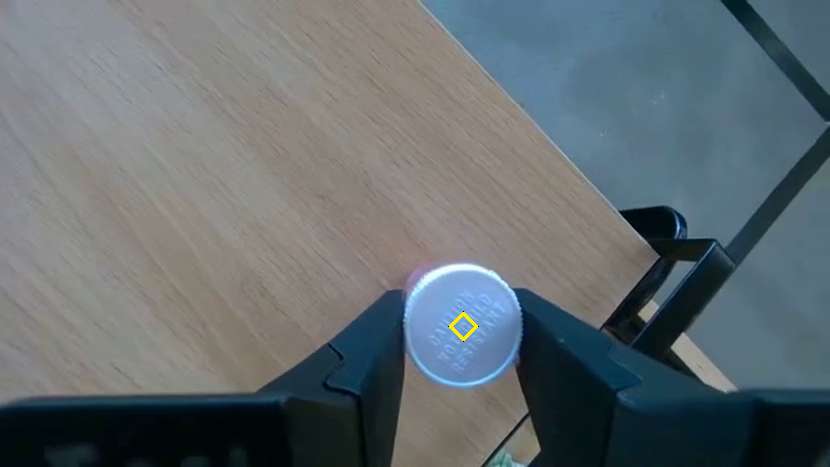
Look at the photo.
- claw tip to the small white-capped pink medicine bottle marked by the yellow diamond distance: 1.7 cm.
